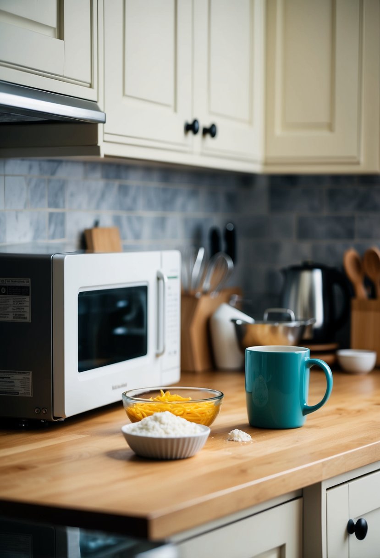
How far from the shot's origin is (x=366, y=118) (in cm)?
207

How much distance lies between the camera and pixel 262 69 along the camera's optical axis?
2131 millimetres

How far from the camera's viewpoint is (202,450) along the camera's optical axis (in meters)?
1.24

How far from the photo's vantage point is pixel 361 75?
2.07 m

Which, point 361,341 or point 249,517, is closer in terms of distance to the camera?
point 249,517

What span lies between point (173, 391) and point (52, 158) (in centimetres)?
66

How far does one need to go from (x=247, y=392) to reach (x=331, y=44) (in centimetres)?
114

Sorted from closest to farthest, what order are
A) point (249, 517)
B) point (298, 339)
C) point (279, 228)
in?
point (249, 517) → point (298, 339) → point (279, 228)

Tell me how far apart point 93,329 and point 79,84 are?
0.48 m

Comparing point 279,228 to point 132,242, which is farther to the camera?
point 279,228

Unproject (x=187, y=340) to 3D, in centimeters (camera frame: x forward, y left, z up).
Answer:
(209, 1, -18)

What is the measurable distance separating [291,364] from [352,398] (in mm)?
410

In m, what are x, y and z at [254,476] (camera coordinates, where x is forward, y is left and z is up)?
(1.08, -0.10, -0.29)

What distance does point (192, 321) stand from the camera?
2094 millimetres

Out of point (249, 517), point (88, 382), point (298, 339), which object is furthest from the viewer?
point (298, 339)

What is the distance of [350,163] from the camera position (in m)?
2.09

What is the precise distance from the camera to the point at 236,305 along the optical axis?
2445mm

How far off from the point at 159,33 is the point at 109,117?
0.92ft

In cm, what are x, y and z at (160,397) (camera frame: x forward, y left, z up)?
(135, 6, -22)

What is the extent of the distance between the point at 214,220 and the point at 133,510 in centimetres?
166

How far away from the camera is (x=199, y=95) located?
1.81 meters

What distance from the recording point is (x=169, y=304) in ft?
5.74

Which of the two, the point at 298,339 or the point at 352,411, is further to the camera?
the point at 298,339
